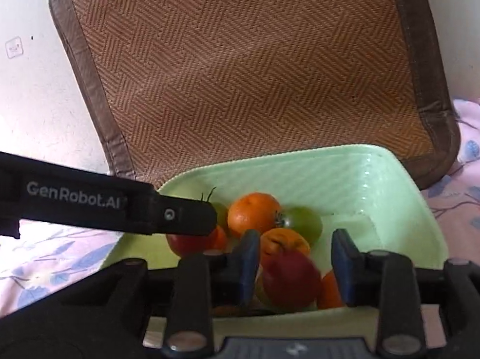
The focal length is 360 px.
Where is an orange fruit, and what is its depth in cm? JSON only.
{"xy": [254, 212], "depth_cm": 24.0}
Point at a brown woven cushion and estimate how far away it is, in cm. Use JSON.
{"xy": [252, 12], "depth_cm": 31.6}
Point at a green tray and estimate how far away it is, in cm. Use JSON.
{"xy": [357, 188], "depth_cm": 26.2}
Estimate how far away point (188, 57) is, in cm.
33.6
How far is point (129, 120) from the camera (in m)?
0.367
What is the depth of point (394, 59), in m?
0.321
